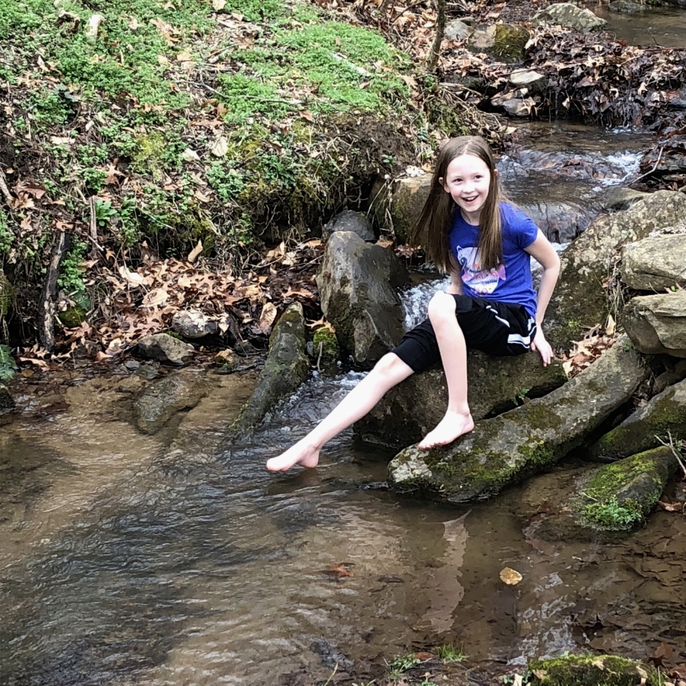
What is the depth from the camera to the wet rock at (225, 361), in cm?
538.7
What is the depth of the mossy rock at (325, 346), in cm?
532.4
